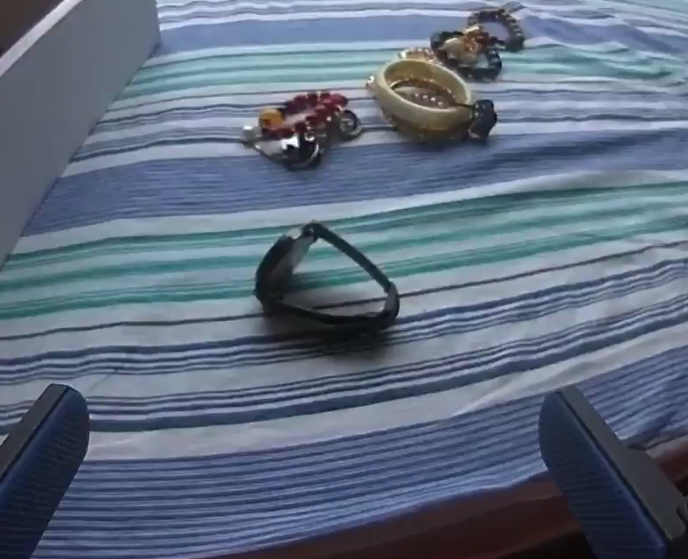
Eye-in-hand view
(1) Give the depth of the surface at (642, 545) relative to the camera.
Solution: Around 2.7 in.
(2) Please compare the surface at (241, 145) and the surface at (223, 495) and say which is nearer to the camera.
Solution: The surface at (223, 495).
(3) Along the viewing direction, how far away is the surface at (214, 57)?
Solution: Around 15.6 in.
(4) Next, the distance between the surface at (642, 545) and the surface at (237, 193).
Solution: Around 10.9 in.
